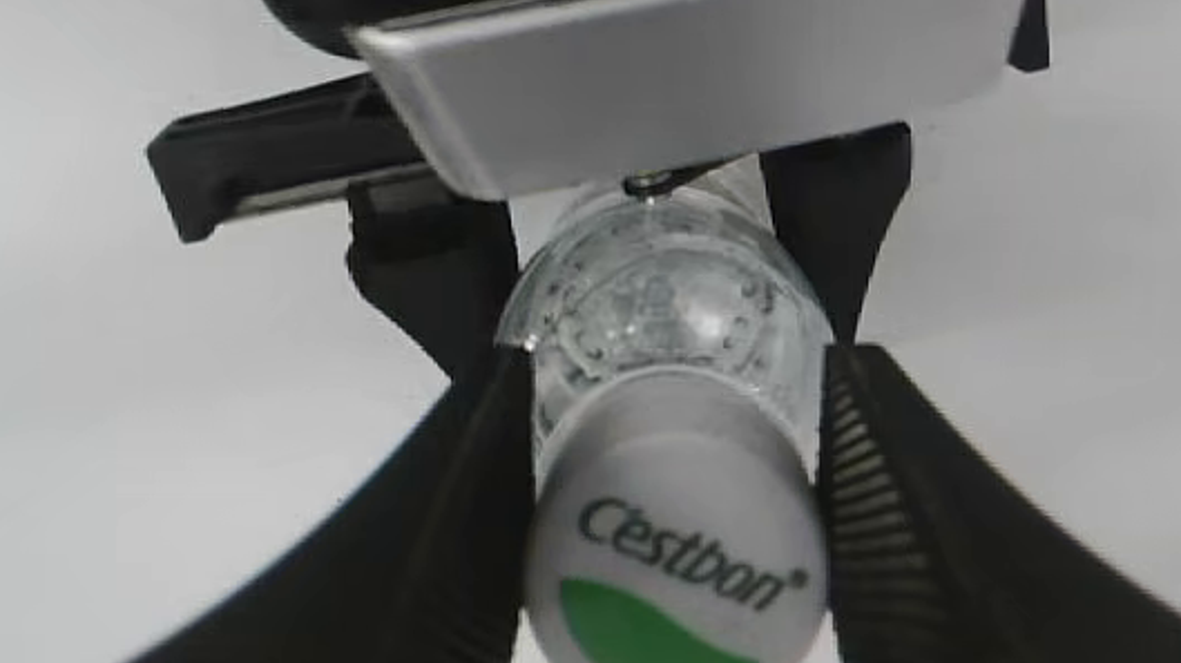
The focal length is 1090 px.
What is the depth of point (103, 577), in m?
0.287
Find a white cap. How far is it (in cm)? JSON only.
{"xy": [670, 588], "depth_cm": 10.7}
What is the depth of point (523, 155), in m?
0.115
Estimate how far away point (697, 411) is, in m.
0.110
